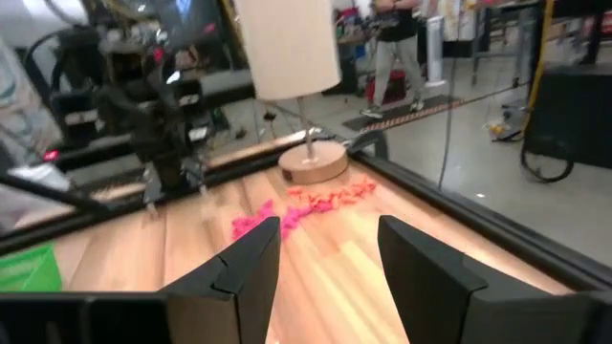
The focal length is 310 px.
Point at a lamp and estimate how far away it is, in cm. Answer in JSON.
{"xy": [285, 25], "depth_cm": 48.5}
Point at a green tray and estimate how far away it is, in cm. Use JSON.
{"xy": [34, 258], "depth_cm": 45.1}
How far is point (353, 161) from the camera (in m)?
0.644
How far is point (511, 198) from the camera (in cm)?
174.5
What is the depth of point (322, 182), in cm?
58.6
